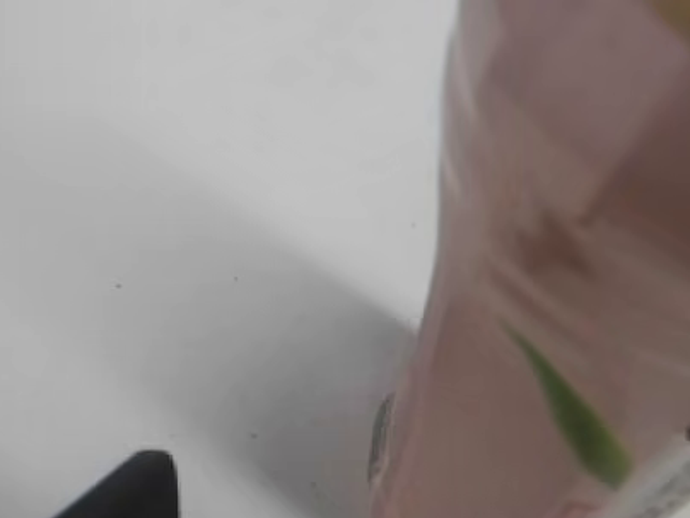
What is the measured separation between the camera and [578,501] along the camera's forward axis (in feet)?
0.399

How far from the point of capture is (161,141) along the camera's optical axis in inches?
10.63

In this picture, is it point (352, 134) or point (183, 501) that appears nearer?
point (183, 501)

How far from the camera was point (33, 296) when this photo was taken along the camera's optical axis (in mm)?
238

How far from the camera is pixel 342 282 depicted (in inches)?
9.66

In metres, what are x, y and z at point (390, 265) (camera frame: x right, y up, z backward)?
(0.013, -0.002, -0.249)

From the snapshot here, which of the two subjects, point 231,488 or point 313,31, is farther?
point 313,31

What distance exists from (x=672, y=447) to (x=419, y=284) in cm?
14.0

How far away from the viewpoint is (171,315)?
237 millimetres

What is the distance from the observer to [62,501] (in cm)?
20.9

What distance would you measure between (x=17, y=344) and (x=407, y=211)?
0.377 ft

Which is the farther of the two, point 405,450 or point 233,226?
point 233,226

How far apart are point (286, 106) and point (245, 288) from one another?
0.233 ft

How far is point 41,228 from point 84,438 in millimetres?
66

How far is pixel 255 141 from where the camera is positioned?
272 millimetres

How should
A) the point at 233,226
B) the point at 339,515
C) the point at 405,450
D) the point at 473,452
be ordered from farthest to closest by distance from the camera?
the point at 233,226 → the point at 339,515 → the point at 405,450 → the point at 473,452

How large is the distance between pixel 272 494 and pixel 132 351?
55mm

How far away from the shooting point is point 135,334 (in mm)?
234

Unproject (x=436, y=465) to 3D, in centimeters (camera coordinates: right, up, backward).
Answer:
(1.7, -3.7, -15.1)

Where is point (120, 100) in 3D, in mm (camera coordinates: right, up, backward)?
(-71, 51, -278)

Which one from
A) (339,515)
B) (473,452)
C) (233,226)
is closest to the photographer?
(473,452)

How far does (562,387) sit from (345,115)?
0.190 meters

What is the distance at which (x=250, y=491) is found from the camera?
0.693 feet
